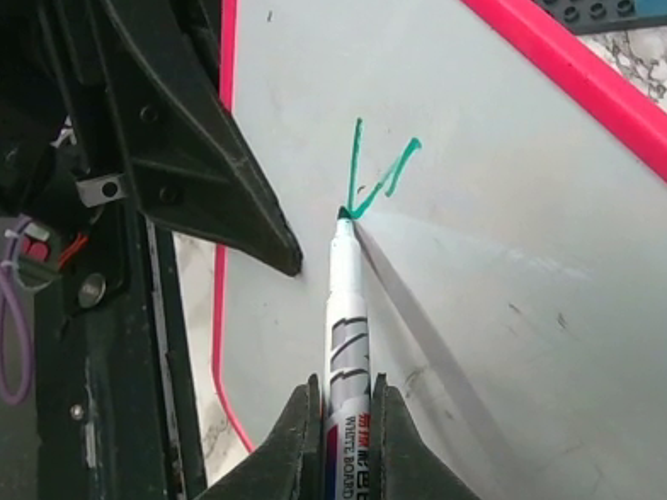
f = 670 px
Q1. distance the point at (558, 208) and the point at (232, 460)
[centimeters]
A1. 36.1 cm

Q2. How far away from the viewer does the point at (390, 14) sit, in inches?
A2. 5.5 in

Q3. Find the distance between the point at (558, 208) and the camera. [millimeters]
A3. 120 mm

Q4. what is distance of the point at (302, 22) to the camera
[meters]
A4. 0.168 m

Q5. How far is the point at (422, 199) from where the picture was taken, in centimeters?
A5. 15.0 cm

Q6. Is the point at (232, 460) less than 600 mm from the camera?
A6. yes

